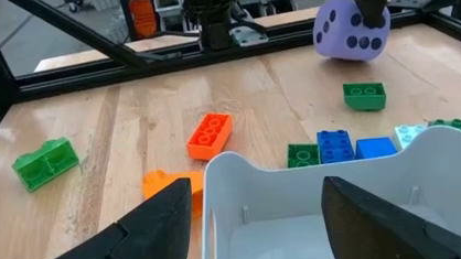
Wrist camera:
**If the wrist camera rolled 180 degrees about its lens axis, on which side of the purple die at <345, 40> would the green brick at <41, 165> appear, right or left?**
right

**If the green brick at <41, 165> and the purple die at <345, 40> were accidentally swapped, on which side of the green brick at <41, 165> would the purple die at <345, 40> then be, left or right?**
left

**If you read the image row by row starting at the top edge, which of the green brick at <41, 165> or the purple die at <345, 40> comes up first?**
the purple die

